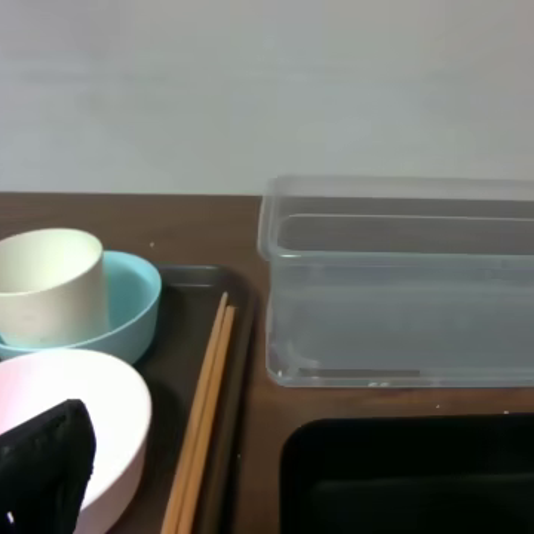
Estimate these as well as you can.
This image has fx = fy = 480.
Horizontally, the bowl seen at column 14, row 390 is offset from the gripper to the left.
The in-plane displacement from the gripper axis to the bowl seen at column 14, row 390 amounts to 169 mm left and 100 mm down.
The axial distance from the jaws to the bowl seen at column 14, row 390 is 136 mm.
